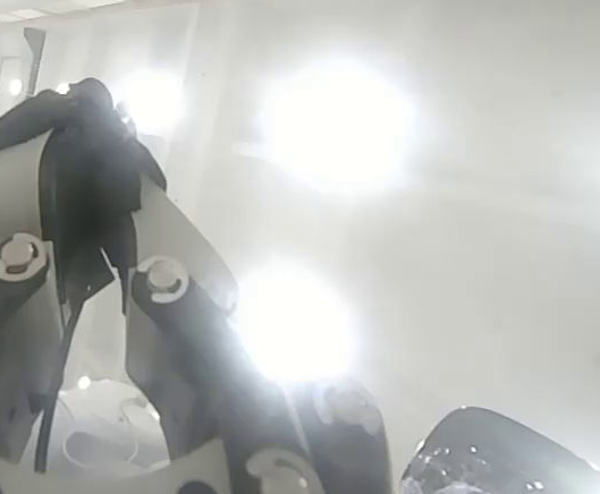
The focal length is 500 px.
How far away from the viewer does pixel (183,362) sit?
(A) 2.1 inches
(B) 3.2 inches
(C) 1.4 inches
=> B
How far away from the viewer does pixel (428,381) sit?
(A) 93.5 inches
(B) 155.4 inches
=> B
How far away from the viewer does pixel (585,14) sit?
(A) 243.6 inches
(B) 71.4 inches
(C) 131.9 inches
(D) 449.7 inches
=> C
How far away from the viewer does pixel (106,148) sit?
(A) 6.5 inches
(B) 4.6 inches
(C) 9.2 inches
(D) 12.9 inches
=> B
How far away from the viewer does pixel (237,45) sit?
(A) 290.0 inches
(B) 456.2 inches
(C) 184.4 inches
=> C
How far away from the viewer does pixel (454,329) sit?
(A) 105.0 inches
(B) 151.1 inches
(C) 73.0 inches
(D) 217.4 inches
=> B
